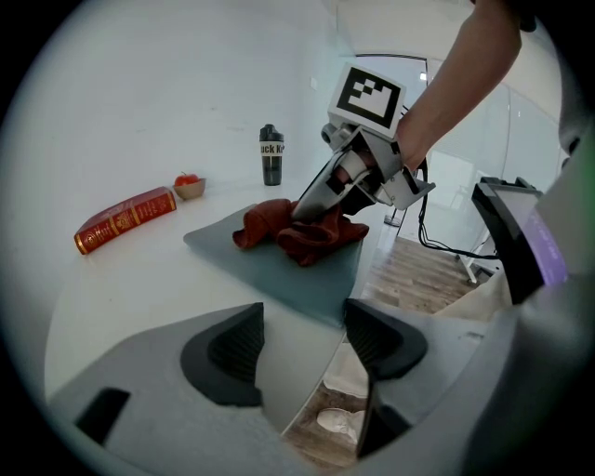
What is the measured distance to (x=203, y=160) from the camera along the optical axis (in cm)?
44.1

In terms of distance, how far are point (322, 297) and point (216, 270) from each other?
0.11m

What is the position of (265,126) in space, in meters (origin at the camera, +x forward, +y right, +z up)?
(0.393, -0.114, 0.369)

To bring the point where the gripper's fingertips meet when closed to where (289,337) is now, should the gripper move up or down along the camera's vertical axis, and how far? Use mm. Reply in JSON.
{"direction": "down", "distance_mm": 20}

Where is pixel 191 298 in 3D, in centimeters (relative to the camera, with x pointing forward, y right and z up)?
(10.8, -10.2, -5.9)

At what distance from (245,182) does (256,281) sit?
0.54 m

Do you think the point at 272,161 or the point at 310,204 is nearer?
the point at 310,204

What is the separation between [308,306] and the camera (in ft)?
0.34

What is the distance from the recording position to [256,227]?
15.0 centimetres

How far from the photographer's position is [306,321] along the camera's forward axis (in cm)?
9.3

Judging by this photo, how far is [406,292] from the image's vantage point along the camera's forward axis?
1.11m

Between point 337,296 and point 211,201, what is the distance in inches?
15.70

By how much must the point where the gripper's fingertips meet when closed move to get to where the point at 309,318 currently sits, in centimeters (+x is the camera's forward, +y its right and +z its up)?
(-0.8, 0.0, -1.2)

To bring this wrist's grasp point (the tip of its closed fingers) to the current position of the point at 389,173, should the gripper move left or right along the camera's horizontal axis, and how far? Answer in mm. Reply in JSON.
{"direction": "right", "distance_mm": 80}

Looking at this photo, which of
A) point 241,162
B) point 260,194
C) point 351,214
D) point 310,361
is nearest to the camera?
point 310,361

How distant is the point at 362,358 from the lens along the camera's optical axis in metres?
0.07

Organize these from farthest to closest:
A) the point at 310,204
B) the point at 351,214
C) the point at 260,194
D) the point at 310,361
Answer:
the point at 260,194 → the point at 351,214 → the point at 310,204 → the point at 310,361

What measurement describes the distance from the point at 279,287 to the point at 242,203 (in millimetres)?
287

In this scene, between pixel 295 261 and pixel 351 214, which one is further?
pixel 351 214

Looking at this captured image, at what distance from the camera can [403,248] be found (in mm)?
1717

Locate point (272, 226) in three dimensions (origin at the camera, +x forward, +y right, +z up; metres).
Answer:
(0.158, -0.030, 0.012)

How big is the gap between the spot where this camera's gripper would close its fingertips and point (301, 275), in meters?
0.02

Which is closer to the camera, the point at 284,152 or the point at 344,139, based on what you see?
the point at 344,139

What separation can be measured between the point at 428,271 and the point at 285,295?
2.05 metres

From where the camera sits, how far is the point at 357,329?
76mm

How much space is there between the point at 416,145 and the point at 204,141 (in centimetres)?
63.6

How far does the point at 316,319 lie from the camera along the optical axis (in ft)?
0.33
